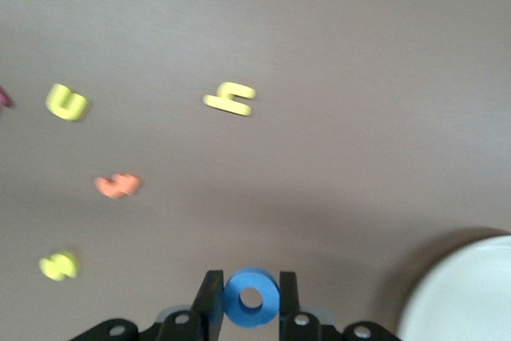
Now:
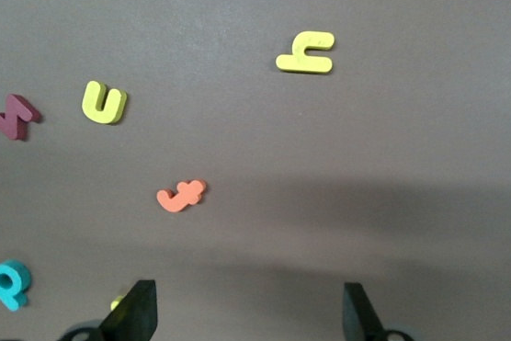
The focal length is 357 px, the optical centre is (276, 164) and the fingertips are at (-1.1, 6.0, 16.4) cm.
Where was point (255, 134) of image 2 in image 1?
[183, 148]
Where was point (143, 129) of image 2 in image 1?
[96, 128]
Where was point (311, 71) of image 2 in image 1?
[231, 111]
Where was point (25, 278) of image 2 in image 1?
out of view
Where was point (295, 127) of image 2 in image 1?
[215, 148]
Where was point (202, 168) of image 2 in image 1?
[139, 167]
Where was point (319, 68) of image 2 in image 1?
[238, 111]
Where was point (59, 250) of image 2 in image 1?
[5, 211]
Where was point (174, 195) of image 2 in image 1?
[110, 182]
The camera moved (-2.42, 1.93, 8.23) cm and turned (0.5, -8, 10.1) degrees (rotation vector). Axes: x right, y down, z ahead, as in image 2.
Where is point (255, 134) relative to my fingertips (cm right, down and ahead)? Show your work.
Match in image 1: (183, 148)
Lens distortion: small
Without the rotation = (183, 148) rotated by (-0.5, 8, -10.1) degrees = (233, 163)
Shift in y = 163 - 134 = 29 px
Pixels from centre = 163 - 164 = -1 px
Depth = (focal length × move down - pixels from centre × move ahead) / shift = (357 × 1.93 - (-1) × 8.23) / 29 = (689.01 - (-8.23)) / 29 = 697.24 / 29 = 24.0 cm
Right of the camera = (x - centre x) × depth / focal length = (255 - 276) × 24.0 / 357 = -1.4 cm
Down from the camera = (y - centre y) × depth / focal length = (134 - 164) × 24.0 / 357 = -2.0 cm
From the fingertips = (right, down, depth) - fingertips = (-1.4, -2.0, 24.0) - (-1.1, 6.0, 16.4) = (-0.3, -8.0, 7.6) cm
Would the fingertips close on that exact spot? no
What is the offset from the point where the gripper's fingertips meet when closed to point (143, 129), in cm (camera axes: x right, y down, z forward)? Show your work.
Match in image 1: (96, 128)
Lens distortion: small
Without the rotation = (96, 128) rotated by (-0.5, 8, -10.1) degrees = (152, 159)
Shift in y = 159 - 129 = 30 px
Pixels from centre = 159 - 164 = -5 px
Depth = (focal length × move down - pixels from centre × move ahead) / shift = (357 × 1.93 - (-5) × 8.23) / 30 = (689.01 - (-41.15)) / 30 = 730.16 / 30 = 24.3 cm
Right of the camera = (x - centre x) × depth / focal length = (143 - 276) × 24.3 / 357 = -9.1 cm
Down from the camera = (y - centre y) × depth / focal length = (129 - 164) × 24.3 / 357 = -2.4 cm
From the fingertips = (right, down, depth) - fingertips = (-9.1, -2.4, 24.3) - (-1.1, 6.0, 16.4) = (-8.0, -8.4, 7.9) cm
Would the fingertips close on that exact spot? no
